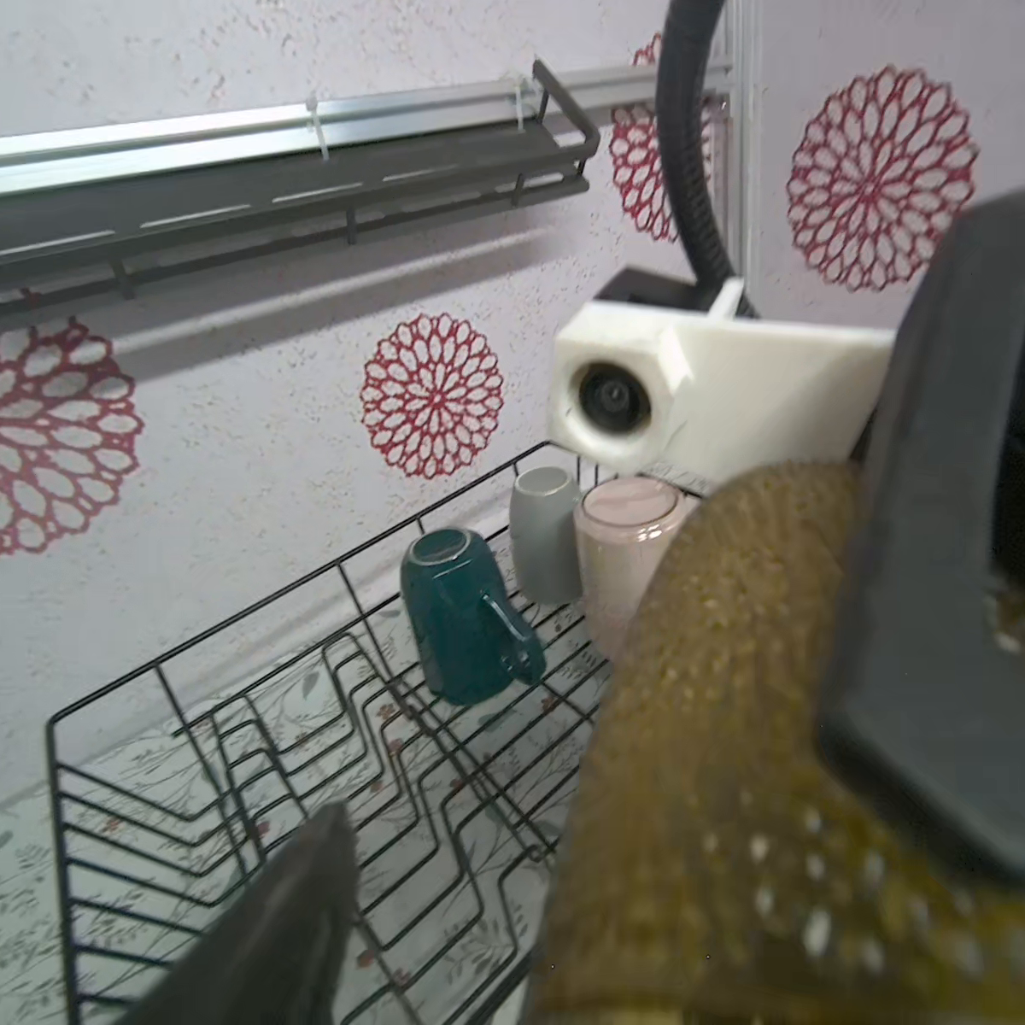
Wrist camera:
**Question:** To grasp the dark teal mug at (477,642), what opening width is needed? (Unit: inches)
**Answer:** Approximately 2.9 inches.

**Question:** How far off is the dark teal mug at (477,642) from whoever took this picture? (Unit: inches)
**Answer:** Approximately 16.5 inches.

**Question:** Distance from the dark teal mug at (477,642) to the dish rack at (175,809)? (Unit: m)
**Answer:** Approximately 0.256 meters.

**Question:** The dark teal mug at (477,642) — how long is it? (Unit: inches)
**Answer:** Approximately 4.9 inches.

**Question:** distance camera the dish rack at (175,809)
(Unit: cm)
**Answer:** Approximately 43.0 centimeters.

